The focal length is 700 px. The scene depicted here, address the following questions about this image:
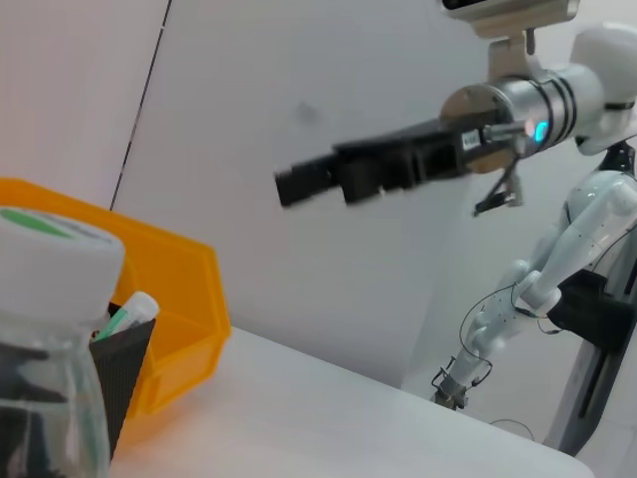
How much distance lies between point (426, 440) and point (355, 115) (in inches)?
14.84

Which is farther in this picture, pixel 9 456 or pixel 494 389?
pixel 494 389

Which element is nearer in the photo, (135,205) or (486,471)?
(486,471)

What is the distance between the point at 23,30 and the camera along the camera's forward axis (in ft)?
2.019

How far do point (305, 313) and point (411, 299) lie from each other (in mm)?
129

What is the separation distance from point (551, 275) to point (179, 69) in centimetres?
142.2

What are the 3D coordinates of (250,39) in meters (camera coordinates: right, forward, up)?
(-0.081, 0.836, 0.238)

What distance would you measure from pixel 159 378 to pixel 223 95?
484mm

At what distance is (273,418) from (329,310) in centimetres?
27.8

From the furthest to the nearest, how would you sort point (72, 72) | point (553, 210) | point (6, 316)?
1. point (553, 210)
2. point (72, 72)
3. point (6, 316)

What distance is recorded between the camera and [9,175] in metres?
0.665

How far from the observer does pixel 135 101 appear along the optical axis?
0.855 m

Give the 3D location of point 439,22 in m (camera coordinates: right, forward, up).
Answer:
(0.135, 0.785, 0.242)

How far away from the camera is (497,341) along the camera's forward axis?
1959 mm

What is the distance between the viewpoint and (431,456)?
59.4cm

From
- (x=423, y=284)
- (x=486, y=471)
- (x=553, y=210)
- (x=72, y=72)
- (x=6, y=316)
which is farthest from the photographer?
(x=553, y=210)

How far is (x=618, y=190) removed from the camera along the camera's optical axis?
1.840m

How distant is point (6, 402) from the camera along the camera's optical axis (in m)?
0.149

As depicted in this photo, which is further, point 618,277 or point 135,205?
point 618,277

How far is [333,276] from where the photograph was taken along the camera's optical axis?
2.716 feet

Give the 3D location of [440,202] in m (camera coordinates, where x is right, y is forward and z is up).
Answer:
(0.139, 0.797, 0.042)

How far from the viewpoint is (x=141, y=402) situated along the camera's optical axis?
1.402ft

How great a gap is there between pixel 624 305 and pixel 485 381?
77.9 centimetres
